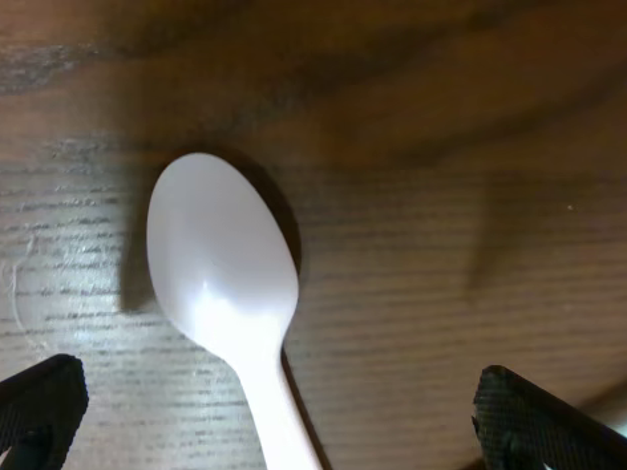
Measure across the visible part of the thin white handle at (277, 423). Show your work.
Actual size: about 1.4 cm
Endpoints: (257, 432), (299, 415)
Size in pixels = sqrt((299 - 257)^2 + (432 - 415)^2) = 45 px
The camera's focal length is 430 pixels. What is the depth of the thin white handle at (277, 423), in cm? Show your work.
Depth = focal length * actual size / size in pixels = 430 * 1.4 / 45 = 13.4 cm
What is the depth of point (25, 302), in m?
0.110
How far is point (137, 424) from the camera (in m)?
0.127
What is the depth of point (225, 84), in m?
0.092
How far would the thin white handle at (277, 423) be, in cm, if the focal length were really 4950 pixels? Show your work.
Depth = focal length * actual size / size in pixels = 4950 * 1.4 / 45 = 154.0 cm
